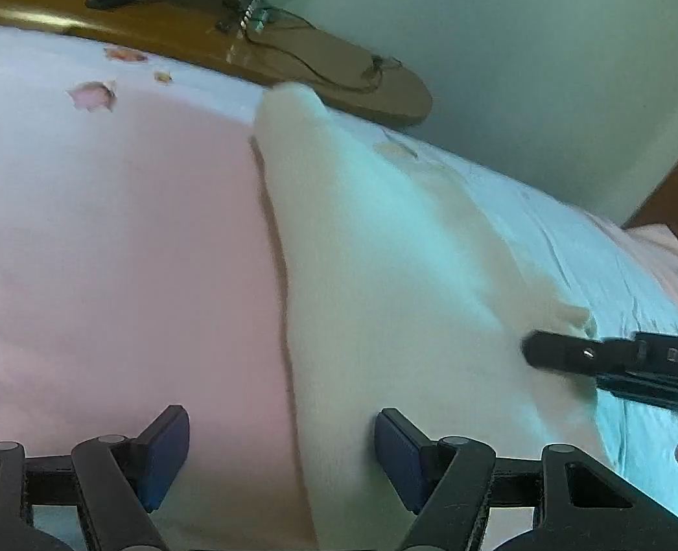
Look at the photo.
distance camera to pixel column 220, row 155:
25.8 cm
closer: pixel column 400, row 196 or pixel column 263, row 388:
pixel column 263, row 388
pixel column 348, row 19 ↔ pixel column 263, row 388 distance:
99.6 cm
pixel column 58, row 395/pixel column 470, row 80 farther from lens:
pixel column 470, row 80
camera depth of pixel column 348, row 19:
95.8 cm
